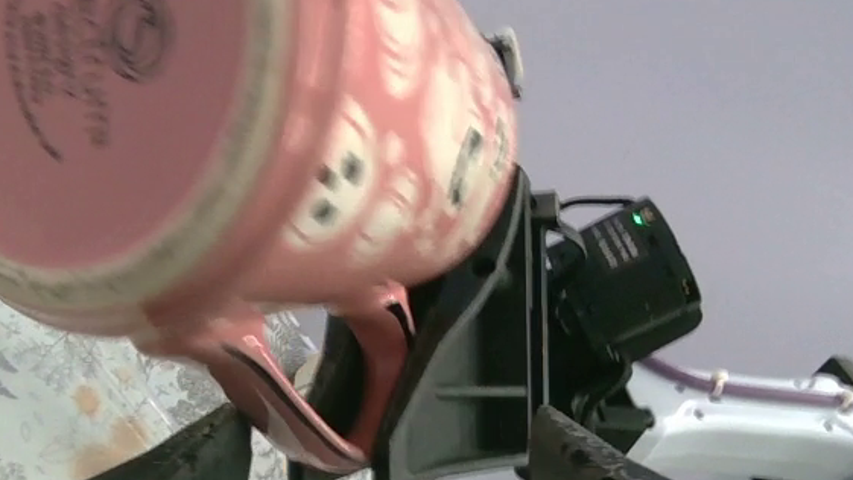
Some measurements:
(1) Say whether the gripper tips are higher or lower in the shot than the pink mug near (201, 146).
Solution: lower
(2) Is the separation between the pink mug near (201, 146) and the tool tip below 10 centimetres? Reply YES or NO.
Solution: YES
